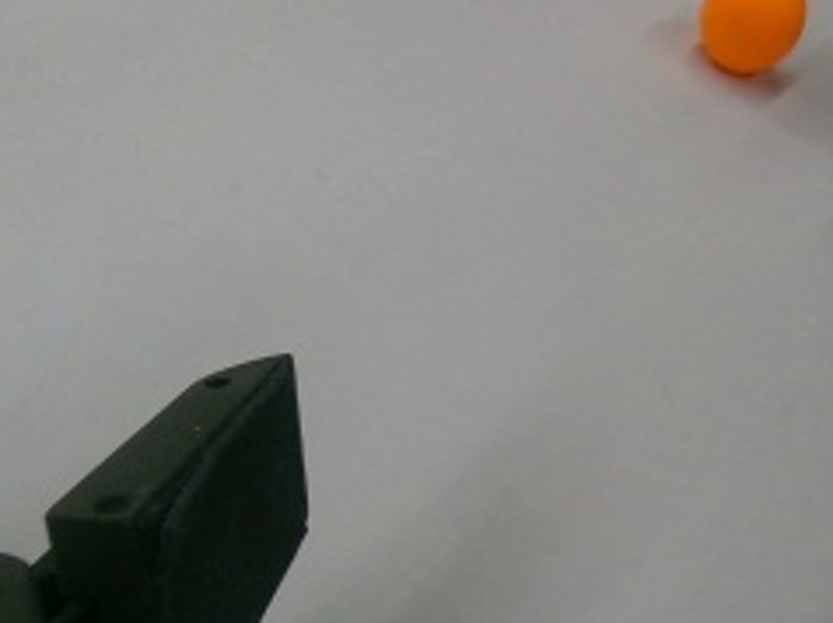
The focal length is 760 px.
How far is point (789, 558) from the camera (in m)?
0.180
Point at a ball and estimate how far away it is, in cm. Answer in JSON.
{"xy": [750, 19], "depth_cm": 28.1}
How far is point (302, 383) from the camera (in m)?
0.180
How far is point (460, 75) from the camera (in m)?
0.264
